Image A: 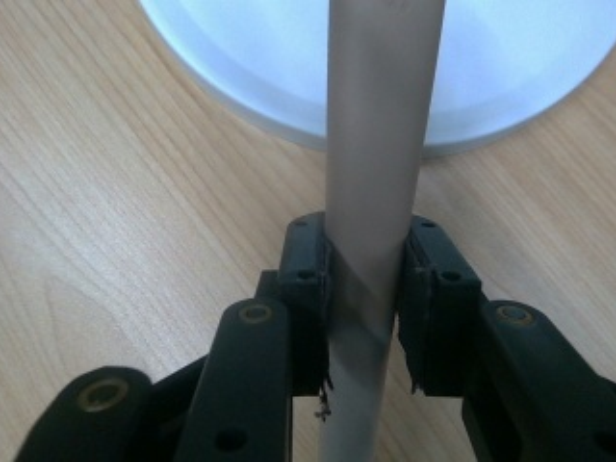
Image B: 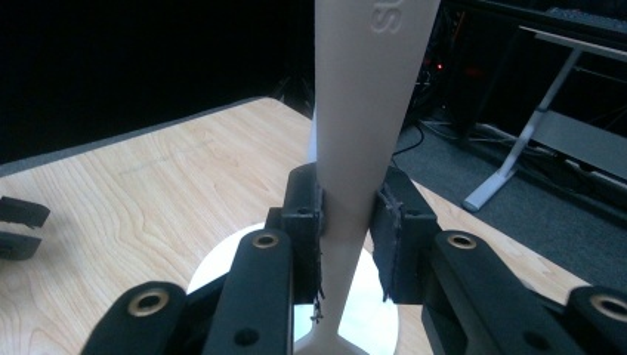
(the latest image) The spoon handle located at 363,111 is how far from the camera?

Roughly 70mm.

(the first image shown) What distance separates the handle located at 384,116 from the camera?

Roughly 68mm.

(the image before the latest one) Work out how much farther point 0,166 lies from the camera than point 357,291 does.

Roughly 64mm.

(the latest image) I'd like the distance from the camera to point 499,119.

Roughly 1793mm.

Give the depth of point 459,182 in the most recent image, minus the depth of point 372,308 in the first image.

1376mm.

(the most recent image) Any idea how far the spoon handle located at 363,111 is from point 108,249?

Roughly 381mm.

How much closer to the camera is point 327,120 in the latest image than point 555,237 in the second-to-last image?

77mm.

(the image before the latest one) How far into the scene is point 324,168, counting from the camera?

Roughly 155mm.

